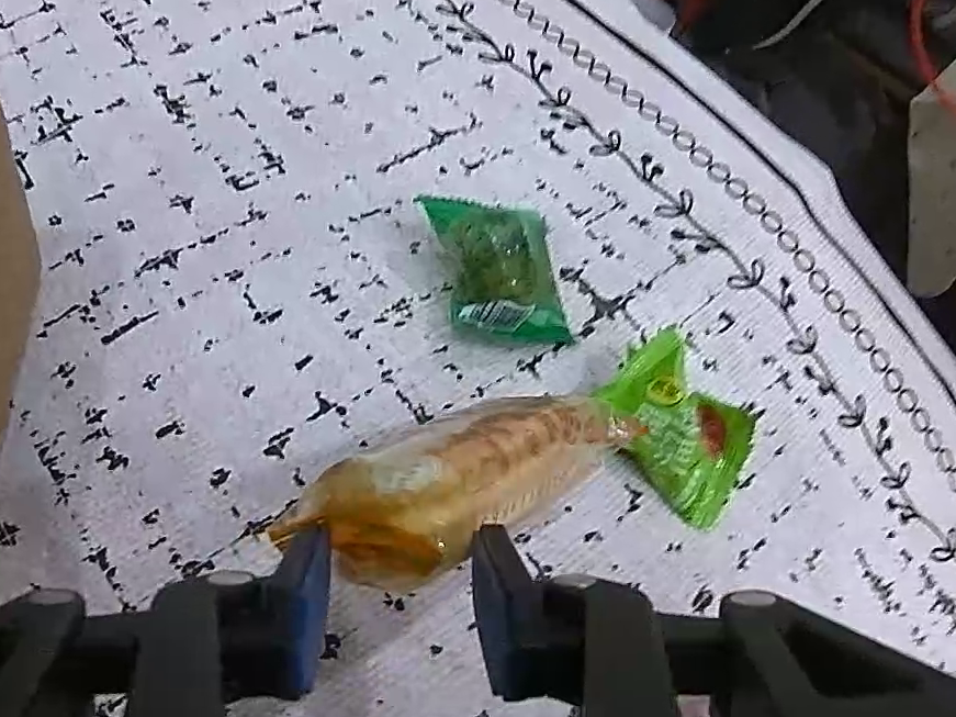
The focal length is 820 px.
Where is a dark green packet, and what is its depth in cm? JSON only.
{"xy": [506, 288], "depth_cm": 25.1}
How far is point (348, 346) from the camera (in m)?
0.257
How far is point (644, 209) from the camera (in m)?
0.308
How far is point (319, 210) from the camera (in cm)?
28.7
